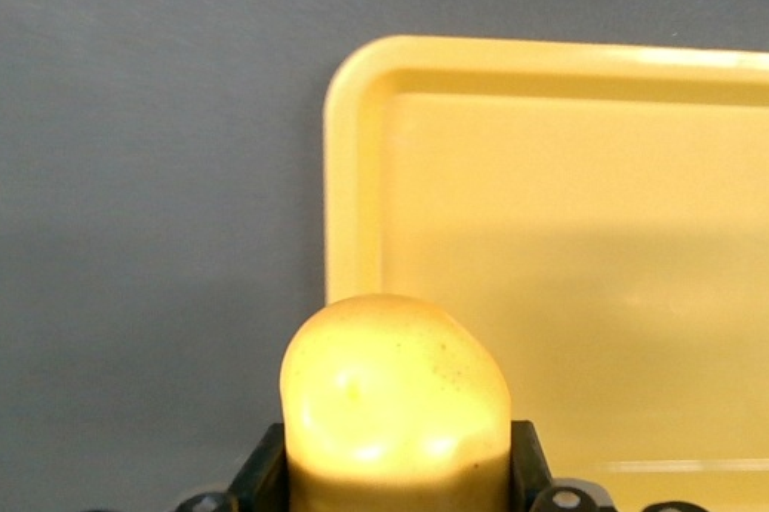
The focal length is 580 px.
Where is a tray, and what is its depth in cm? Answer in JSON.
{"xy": [666, 230], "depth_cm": 31.8}
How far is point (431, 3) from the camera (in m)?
0.288
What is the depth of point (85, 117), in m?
0.289
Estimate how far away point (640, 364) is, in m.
0.335
